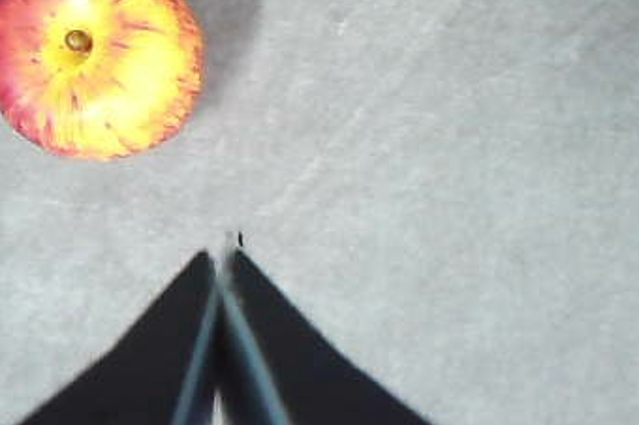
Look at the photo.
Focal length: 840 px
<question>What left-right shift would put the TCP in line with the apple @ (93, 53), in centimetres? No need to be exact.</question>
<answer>Left by 4 cm</answer>
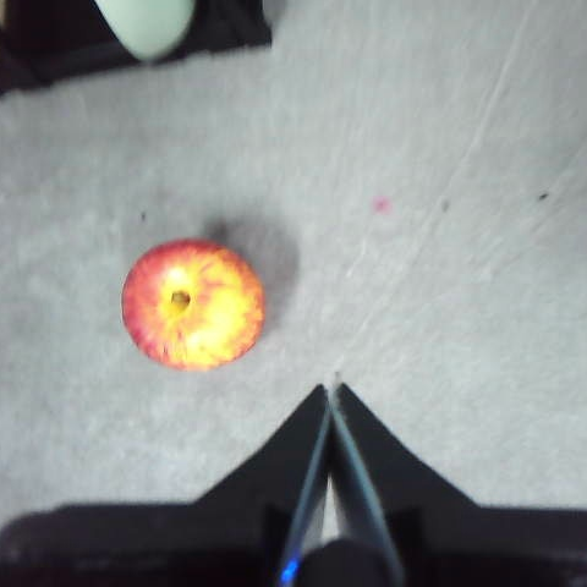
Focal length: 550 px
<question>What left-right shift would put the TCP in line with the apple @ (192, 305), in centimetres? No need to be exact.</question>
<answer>Left by 7 cm</answer>
